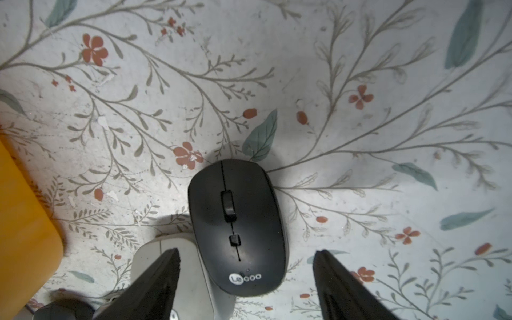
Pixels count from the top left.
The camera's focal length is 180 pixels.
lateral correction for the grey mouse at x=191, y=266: Left
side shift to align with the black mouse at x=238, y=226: 7 mm left
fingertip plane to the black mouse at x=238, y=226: 19 mm
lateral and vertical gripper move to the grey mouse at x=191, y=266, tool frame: 43 mm left / 41 mm down
